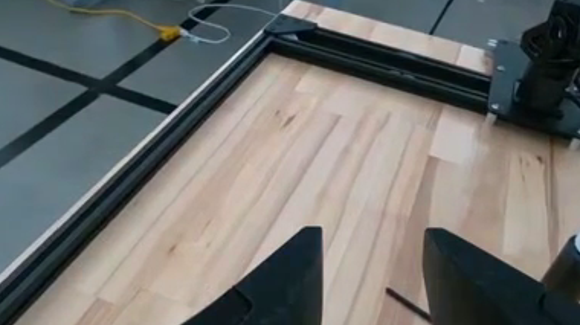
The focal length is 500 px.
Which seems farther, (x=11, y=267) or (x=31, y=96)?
(x=31, y=96)

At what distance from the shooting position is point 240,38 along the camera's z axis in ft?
7.929

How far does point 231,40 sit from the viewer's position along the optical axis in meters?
2.398

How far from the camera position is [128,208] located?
0.464 m

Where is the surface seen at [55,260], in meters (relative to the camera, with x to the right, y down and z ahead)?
(-0.183, 0.077, 0.401)

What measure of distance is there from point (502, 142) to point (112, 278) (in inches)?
17.86

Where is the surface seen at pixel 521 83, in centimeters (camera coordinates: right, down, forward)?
(29.4, -10.1, 60.6)

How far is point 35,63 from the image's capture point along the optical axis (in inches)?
83.88

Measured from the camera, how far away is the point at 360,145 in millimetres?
557

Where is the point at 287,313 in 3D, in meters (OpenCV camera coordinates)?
(0.000, 0.021, 0.068)

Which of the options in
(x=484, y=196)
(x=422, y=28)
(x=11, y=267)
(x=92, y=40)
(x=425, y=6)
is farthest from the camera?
(x=425, y=6)

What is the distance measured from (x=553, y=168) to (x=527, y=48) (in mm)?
147

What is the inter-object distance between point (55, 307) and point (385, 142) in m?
0.363

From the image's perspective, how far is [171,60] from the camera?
87.92 inches

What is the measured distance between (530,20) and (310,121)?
280.5cm

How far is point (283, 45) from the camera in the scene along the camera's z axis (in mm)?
685

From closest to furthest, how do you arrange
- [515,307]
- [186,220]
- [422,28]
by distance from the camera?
[515,307] < [186,220] < [422,28]

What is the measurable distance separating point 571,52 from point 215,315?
56.7cm

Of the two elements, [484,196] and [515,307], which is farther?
[484,196]

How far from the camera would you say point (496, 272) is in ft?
0.253

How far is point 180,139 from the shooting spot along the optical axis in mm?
532

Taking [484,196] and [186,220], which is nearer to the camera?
[186,220]

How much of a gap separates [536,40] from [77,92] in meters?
1.832
